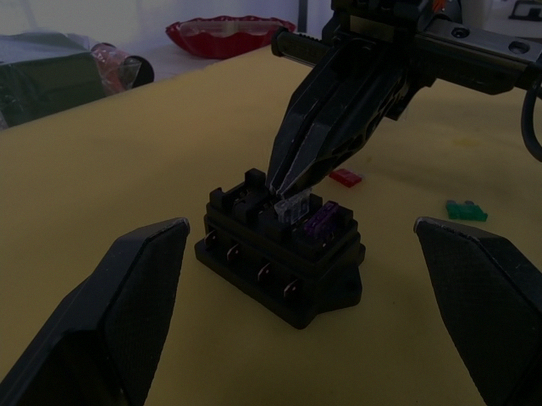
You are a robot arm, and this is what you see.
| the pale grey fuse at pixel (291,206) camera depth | 13.3 centimetres |
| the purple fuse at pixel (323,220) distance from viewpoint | 13.0 centimetres |
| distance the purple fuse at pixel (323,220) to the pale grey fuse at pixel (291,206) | 1.3 centimetres |
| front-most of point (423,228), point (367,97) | Point (423,228) |
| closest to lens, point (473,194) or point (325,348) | Point (325,348) |
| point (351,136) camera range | 12.8 centimetres |
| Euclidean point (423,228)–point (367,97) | 6.0 centimetres |
